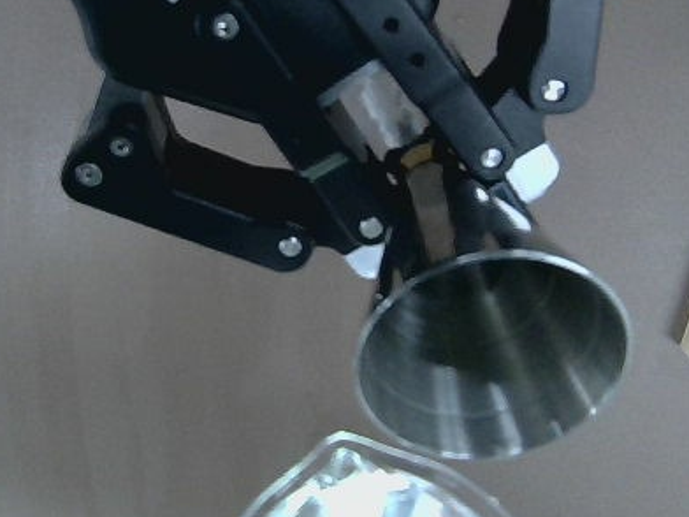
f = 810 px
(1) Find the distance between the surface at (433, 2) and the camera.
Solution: 16 centimetres
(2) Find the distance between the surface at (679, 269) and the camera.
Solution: 45 centimetres
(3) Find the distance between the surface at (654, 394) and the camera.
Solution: 48 centimetres
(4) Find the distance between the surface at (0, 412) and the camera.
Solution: 51 centimetres
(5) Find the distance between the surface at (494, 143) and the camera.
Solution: 18 centimetres
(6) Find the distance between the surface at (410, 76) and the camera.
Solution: 16 centimetres
